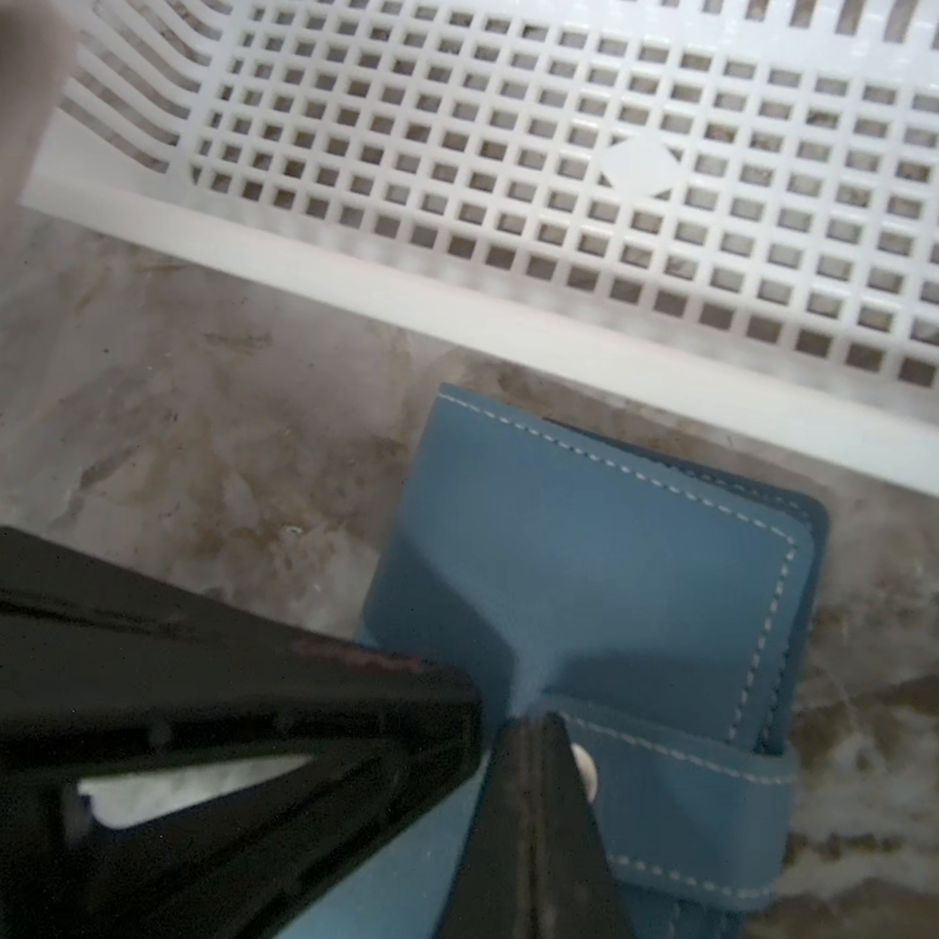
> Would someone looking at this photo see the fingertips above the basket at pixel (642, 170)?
No.
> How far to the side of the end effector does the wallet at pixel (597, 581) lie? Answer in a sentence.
Measured sideways from the fingers, the position of the wallet is 0.013 metres right.
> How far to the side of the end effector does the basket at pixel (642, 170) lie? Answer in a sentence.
Measured sideways from the fingers, the position of the basket is 0.026 metres right.
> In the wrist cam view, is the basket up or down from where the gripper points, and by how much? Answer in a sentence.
On the wrist cam picture, the basket is away from where the fingers aim, vertically, by 0.071 metres up.
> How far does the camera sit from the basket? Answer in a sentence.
Seen from the camera, the basket lies at a depth of 0.131 metres.
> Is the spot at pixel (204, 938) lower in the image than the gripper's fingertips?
Yes.
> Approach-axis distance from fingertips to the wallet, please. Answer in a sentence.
The remaining forward travel before the fingers are even with the wallet is 0.021 metres.
